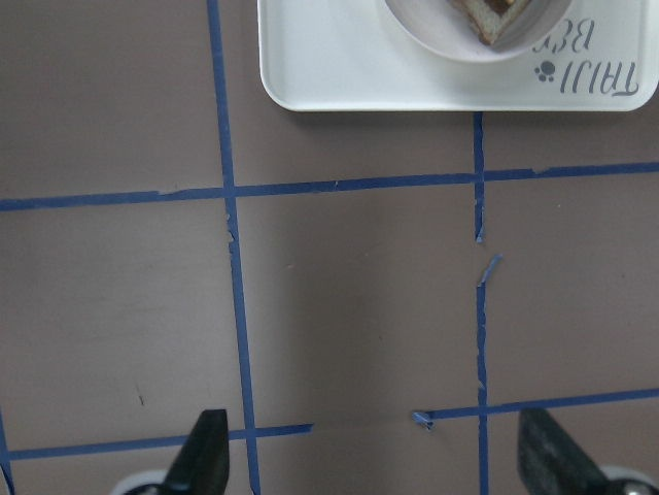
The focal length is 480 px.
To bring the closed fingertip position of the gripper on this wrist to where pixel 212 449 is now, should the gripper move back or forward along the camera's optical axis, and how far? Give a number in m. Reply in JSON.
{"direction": "back", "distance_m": 0.032}

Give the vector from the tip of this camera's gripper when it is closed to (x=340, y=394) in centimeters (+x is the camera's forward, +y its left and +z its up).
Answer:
(32.3, 0.6, -9.1)

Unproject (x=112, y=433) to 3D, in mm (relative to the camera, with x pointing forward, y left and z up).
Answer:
(474, 221, -187)

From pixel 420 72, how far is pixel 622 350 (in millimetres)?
350

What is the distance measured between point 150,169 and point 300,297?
189 millimetres

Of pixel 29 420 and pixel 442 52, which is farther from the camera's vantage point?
pixel 29 420

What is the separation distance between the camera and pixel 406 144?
465 mm

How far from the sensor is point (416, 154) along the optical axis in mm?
466

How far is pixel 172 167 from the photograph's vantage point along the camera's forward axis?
455 millimetres

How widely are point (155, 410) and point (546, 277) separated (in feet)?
1.35

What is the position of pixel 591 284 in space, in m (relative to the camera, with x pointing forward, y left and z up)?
(0.481, -0.261, -0.038)

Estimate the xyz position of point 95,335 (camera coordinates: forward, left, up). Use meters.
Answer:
(0.465, 0.233, -0.087)

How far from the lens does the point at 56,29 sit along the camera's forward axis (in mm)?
436

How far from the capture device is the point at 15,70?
43.9 cm

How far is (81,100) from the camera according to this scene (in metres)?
0.45

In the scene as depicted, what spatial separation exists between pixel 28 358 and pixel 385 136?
410 mm

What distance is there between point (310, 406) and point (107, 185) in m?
0.29

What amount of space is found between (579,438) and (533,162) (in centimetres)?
29.2

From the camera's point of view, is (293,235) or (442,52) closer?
(442,52)

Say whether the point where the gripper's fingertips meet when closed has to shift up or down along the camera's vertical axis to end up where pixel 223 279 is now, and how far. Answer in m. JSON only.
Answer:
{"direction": "up", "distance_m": 0.026}

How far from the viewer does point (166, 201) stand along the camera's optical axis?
457 millimetres

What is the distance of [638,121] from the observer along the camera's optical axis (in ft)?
1.56

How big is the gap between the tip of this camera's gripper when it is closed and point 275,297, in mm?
319

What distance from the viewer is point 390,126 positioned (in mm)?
463
